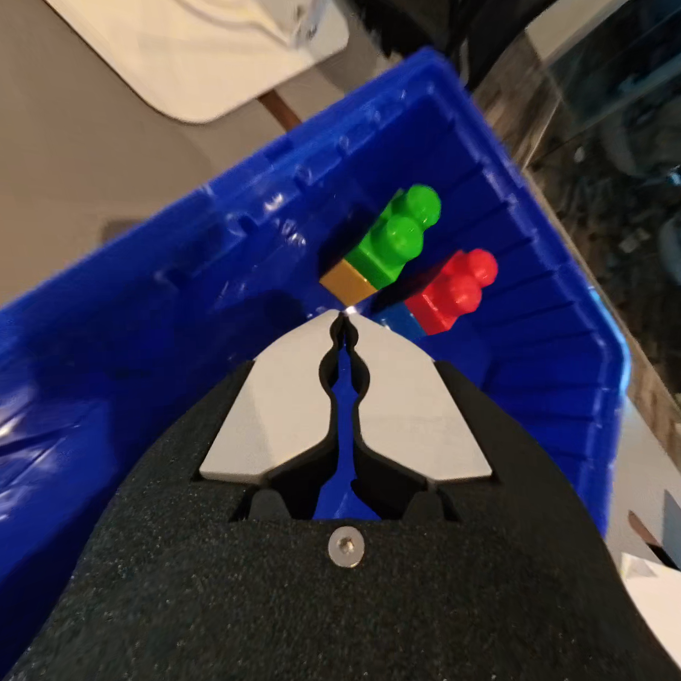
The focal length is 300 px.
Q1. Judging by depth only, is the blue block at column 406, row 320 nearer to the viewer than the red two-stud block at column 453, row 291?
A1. No

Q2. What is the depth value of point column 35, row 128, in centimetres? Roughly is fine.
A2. 16 centimetres

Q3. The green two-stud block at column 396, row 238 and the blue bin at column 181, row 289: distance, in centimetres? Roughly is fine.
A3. 11 centimetres

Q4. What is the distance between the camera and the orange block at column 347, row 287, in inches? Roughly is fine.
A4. 8 inches

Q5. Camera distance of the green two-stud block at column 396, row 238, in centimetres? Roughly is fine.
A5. 17 centimetres

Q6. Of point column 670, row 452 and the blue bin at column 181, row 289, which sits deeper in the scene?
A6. Point column 670, row 452

